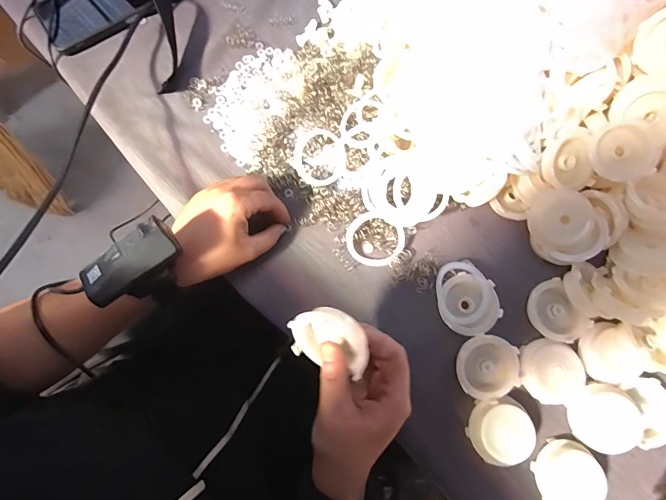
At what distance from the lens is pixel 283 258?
369 millimetres

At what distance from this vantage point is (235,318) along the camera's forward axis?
0.517 m

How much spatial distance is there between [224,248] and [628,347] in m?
0.351

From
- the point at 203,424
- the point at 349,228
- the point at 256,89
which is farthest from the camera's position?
the point at 203,424

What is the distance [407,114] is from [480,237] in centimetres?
14.0

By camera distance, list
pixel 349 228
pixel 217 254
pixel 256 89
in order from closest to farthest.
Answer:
1. pixel 217 254
2. pixel 349 228
3. pixel 256 89

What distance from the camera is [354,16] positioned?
0.429 m

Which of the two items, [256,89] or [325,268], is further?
[256,89]

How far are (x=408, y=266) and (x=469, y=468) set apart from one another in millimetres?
184

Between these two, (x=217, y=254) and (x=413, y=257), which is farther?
(x=413, y=257)

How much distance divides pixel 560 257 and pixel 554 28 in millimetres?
214

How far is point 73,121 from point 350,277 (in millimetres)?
1162

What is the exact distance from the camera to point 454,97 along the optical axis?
37.5cm

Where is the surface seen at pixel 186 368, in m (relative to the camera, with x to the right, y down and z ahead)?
(-0.182, 0.147, 0.471)

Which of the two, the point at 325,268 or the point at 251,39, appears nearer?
the point at 325,268

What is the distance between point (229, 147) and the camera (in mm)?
397

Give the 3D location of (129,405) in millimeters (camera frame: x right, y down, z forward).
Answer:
(-219, 168, 408)

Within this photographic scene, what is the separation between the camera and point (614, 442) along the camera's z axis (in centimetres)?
31.8

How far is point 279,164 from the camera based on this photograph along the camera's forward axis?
0.384 metres

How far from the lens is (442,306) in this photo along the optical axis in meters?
0.345

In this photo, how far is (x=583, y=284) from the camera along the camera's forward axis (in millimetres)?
343

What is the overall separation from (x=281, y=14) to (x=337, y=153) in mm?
196

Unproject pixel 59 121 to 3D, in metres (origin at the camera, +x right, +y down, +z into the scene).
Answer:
(-0.812, -0.382, 1.128)
